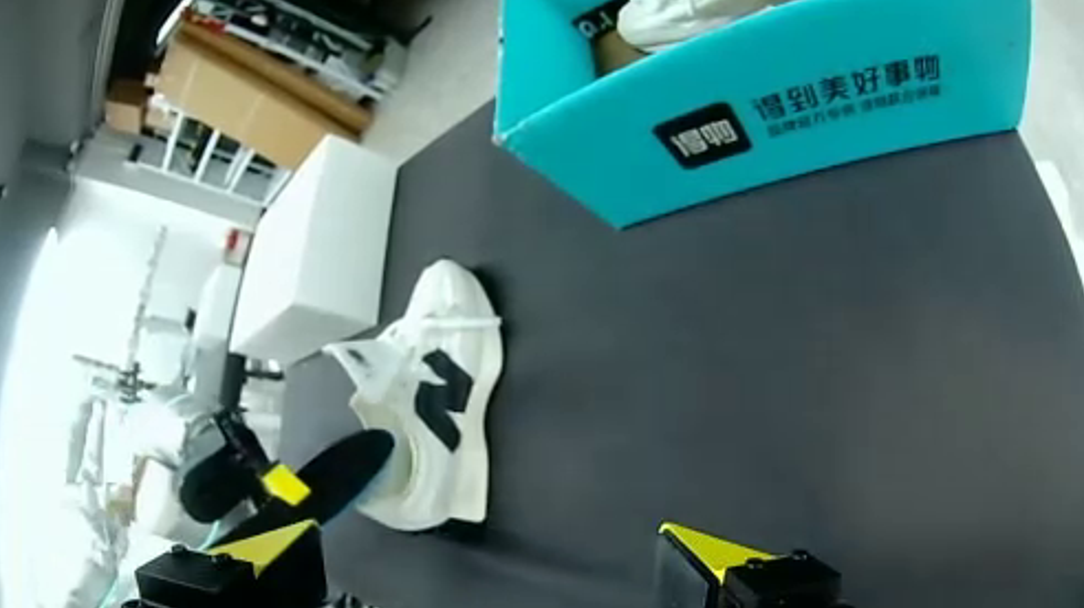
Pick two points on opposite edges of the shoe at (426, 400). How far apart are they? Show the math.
Actual span ≈ 21.4 cm
Endpoints: (406, 311), (453, 519)
Apparent span = √((453 - 406)² + (519 - 311)²) = 213 px
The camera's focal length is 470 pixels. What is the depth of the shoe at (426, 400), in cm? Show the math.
Distance from the camera = focal length × actual span / apparent span = 470 × 21.4 / 213 = 47.2 cm
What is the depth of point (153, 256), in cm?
370.1
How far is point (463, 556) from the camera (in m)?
0.462
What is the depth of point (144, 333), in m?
3.323
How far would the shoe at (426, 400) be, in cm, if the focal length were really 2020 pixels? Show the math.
Distance from the camera = focal length × actual span / apparent span = 2020 × 21.4 / 213 = 202.9 cm
